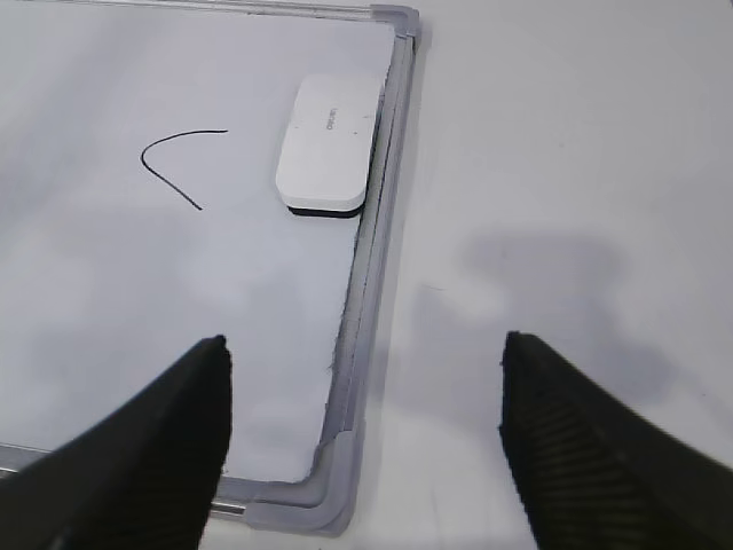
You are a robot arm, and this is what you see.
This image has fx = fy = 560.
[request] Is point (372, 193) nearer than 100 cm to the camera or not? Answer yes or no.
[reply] Yes
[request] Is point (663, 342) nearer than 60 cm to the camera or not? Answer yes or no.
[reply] Yes
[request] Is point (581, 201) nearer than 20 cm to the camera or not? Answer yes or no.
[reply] No
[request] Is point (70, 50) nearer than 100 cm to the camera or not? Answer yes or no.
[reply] Yes
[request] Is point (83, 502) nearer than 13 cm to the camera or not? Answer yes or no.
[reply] Yes
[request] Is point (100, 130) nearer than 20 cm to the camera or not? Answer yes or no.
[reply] No
